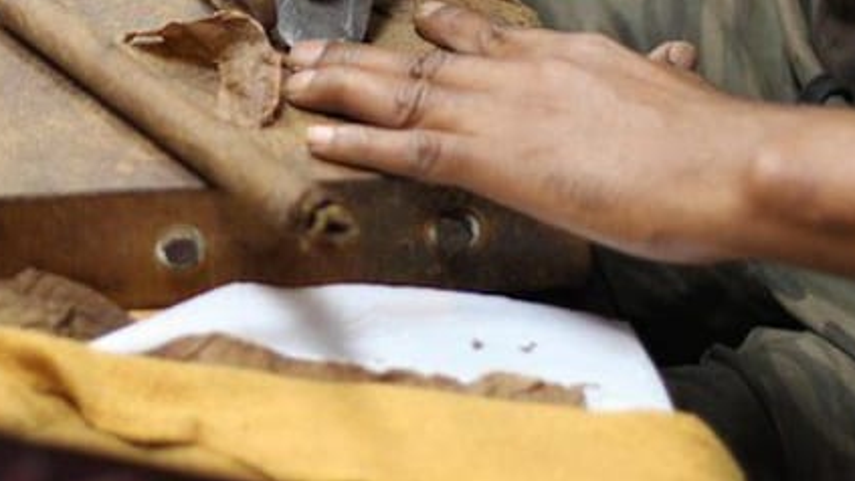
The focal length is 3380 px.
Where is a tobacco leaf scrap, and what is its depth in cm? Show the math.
Pixel: (362, 374)
Edge pixels: (152, 350), (581, 399)
Size in pixels = √((581 - 152)² + (399 - 350)²) = 432 px
Real size ≈ 14.3 cm
Depth = focal length · real size / size in pixels = 3380 · 14.3 / 432 = 111.9 cm
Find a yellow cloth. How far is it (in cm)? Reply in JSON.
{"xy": [160, 409], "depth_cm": 108.6}
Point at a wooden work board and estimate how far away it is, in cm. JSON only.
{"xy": [23, 128], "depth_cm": 118.5}
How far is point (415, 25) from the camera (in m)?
1.25
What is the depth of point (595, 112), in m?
1.12
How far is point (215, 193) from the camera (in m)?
1.16
